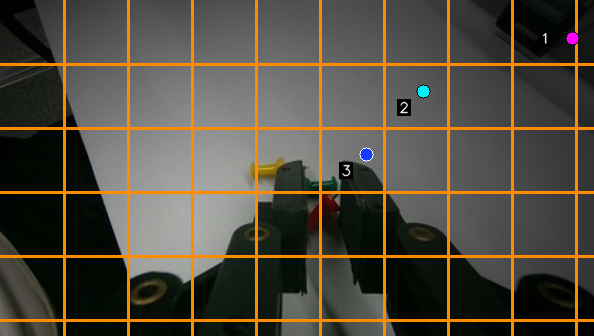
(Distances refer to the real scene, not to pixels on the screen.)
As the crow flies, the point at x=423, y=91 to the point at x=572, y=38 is 8.0 cm.
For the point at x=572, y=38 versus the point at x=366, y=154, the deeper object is the point at x=572, y=38.
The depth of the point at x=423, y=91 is 14.0 cm.
